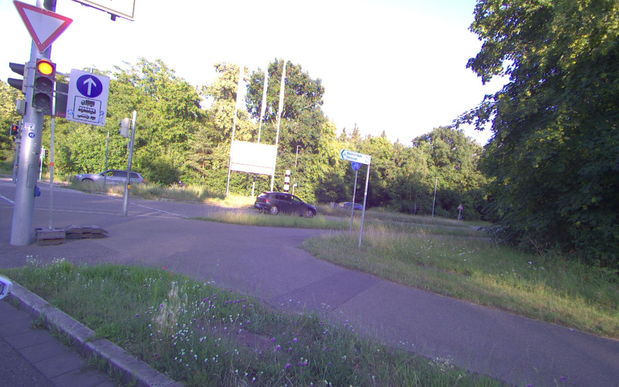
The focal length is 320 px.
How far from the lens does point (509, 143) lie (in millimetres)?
8870

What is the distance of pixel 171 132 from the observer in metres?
48.7

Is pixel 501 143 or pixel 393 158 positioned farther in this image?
pixel 393 158

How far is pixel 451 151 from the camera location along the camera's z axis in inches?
2866

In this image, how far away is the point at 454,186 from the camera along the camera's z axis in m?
71.2

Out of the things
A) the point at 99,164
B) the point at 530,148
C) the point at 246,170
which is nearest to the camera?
the point at 530,148

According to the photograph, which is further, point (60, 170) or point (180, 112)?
point (180, 112)

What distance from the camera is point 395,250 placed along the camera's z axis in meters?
8.47

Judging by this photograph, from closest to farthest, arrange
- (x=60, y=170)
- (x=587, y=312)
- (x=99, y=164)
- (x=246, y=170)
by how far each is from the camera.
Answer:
(x=587, y=312) < (x=246, y=170) < (x=99, y=164) < (x=60, y=170)

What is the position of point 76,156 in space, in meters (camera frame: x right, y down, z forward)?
(-27.61, -5.16, 37.52)

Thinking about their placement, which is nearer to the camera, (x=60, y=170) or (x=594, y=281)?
(x=594, y=281)

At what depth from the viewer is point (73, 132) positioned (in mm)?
39407

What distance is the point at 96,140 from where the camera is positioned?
126 ft

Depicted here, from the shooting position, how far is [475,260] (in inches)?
340

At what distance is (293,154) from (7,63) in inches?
1689

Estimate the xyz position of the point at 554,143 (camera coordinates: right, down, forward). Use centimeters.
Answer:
(597, -138, 779)

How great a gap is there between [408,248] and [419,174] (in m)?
58.8

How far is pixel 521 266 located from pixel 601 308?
2995 mm

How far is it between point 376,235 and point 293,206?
11.0 meters

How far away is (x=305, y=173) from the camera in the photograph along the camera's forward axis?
1950 inches

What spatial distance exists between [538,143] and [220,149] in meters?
43.0

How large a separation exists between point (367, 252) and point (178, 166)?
3976cm

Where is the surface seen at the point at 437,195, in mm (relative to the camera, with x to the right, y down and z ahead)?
(28278, -1344, 71335)
